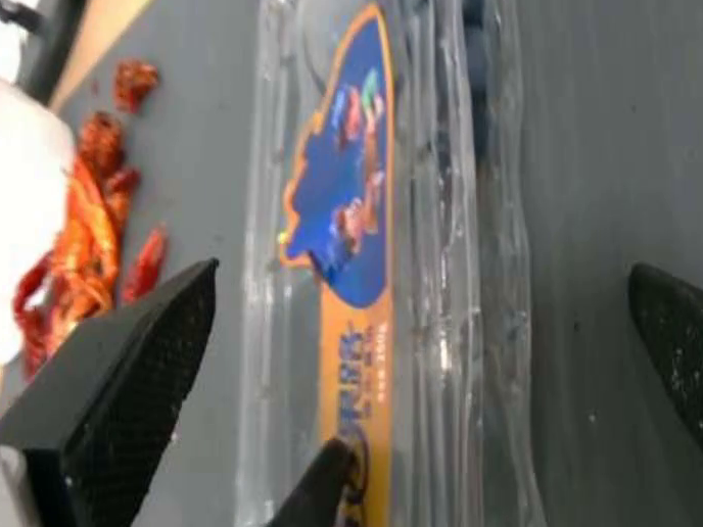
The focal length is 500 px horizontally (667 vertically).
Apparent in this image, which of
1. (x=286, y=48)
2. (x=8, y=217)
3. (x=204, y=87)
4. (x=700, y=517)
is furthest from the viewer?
(x=8, y=217)

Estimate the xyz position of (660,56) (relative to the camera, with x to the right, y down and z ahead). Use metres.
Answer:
(0.084, -0.042, 0.129)

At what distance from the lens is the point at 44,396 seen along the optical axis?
0.077m

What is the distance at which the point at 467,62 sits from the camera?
16.7cm

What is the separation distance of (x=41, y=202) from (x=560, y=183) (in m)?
0.433

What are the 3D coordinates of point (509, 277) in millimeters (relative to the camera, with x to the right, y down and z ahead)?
(48, 3, 146)

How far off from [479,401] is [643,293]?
0.051 meters

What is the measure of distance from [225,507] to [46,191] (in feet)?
1.054

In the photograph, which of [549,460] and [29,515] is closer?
[29,515]

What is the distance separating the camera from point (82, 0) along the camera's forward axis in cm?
59.4

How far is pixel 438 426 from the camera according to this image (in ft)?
0.474

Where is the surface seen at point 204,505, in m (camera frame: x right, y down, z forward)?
(-0.067, 0.083, 0.231)

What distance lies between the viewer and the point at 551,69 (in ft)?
0.497

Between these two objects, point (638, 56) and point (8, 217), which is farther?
point (8, 217)

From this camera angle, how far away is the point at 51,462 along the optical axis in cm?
6.8

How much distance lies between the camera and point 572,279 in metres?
0.134

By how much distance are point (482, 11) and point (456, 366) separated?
0.311 feet

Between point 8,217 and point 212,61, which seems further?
point 8,217

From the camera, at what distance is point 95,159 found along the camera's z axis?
366 millimetres

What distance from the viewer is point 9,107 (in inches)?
16.69

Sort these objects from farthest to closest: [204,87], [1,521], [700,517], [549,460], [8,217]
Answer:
[8,217], [204,87], [549,460], [700,517], [1,521]

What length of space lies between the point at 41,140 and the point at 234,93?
0.818 ft
